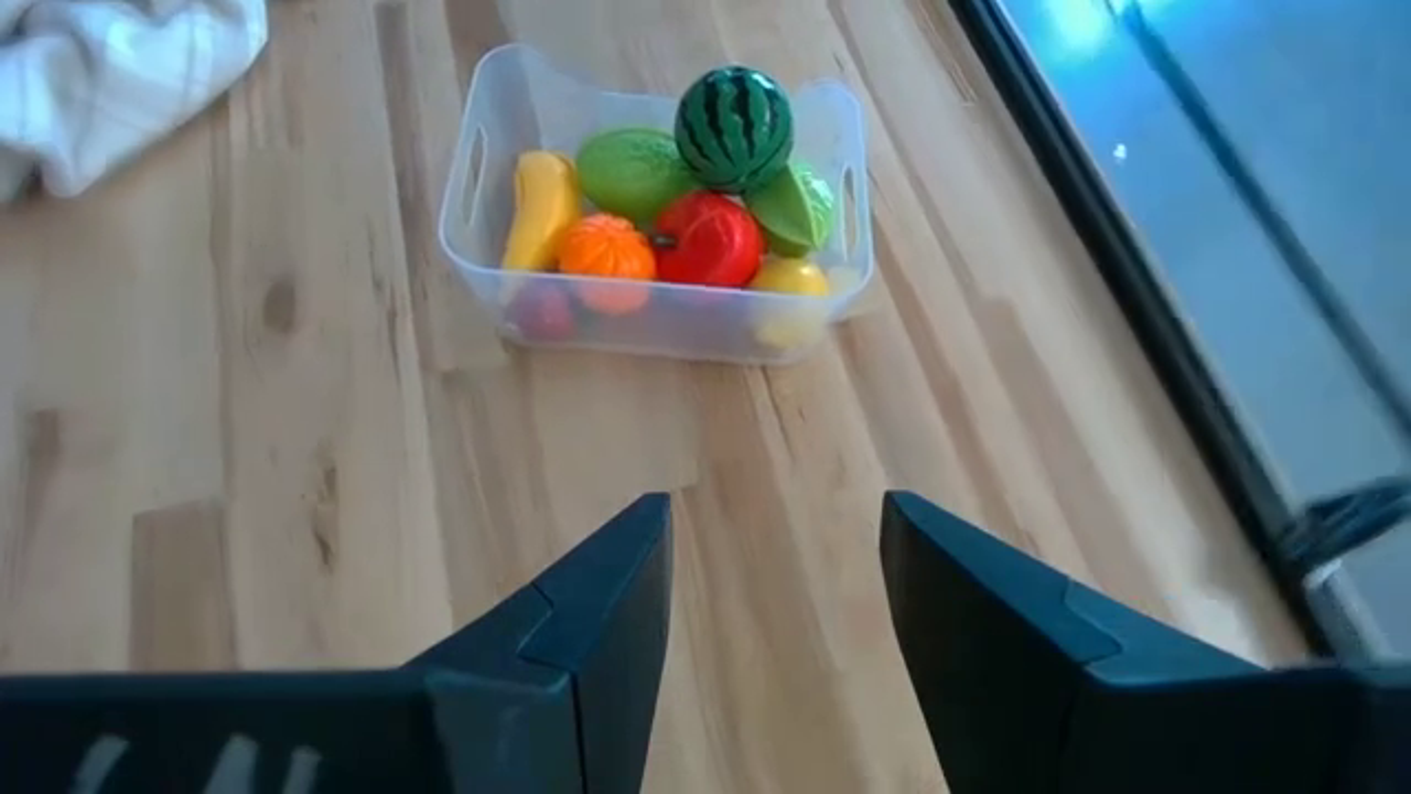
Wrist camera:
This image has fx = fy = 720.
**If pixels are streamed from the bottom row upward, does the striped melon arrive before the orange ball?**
no

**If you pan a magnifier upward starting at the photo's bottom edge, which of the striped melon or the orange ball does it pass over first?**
the orange ball

